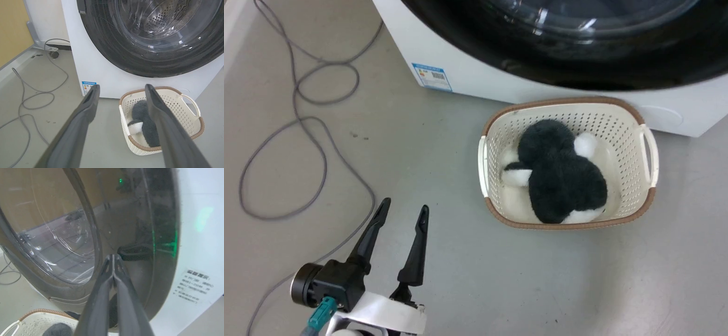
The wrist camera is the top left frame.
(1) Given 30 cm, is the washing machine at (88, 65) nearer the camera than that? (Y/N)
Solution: N.
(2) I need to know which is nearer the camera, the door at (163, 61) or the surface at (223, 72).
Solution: The door at (163, 61).
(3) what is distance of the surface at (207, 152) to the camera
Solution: 44.2 cm.
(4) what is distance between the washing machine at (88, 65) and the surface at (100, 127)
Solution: 28.9 cm.
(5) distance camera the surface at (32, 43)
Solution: 93.7 cm.
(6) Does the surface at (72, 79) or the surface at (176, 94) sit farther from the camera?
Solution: The surface at (72, 79).
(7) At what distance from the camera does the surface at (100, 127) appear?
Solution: 54.2 cm.
